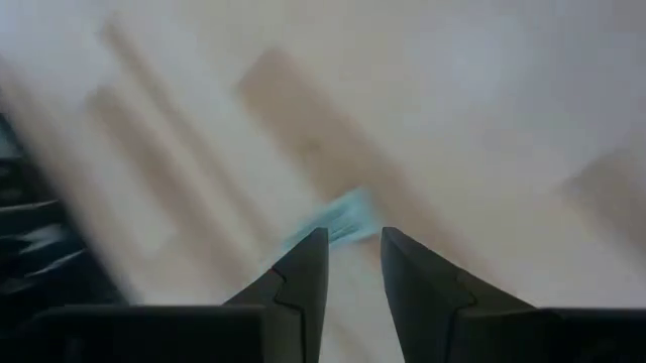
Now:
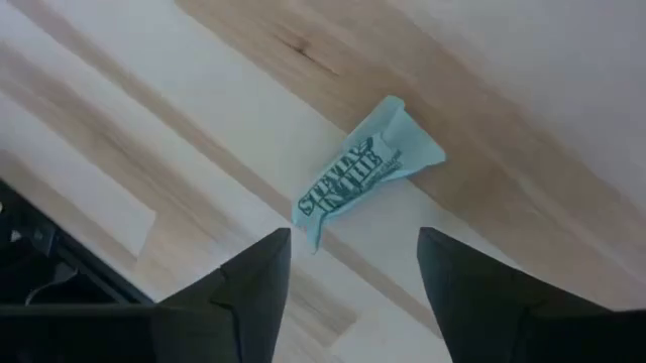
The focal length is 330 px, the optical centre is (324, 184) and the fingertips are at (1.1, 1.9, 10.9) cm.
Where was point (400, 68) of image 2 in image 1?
[367, 172]
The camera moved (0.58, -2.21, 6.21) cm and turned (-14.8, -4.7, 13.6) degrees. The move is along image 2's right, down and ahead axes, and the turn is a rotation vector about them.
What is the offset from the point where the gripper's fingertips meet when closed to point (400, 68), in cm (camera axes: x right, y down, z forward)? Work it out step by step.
Match in image 1: (367, 172)
Lens distortion: small
With the camera's turn undone = (367, 172) rotated by (14.8, 4.7, -13.6) degrees = (383, 70)
Shift in x = 383 - 400 = -17 px
Pixels from centre = 383 - 324 = 59 px
Depth = (focal length * move right - pixels from centre * move ahead) / shift = (330 * 0.58 - 59 * 6.21) / (-17) = (191.4 - 366.39) / (-17) = -174.99 / (-17) = 10.3 cm
Right of the camera = (x - centre x) * depth / focal length = (400 - 324) * 10.3 / 330 = 2.4 cm
Down from the camera = (y - centre y) * depth / focal length = (68 - 184) * 10.3 / 330 = -3.6 cm
From the fingertips = (right, down, depth) - fingertips = (2.4, -3.6, 10.3) - (1.1, 1.9, 10.9) = (1.3, -5.5, -0.6) cm
Between the fingers? no
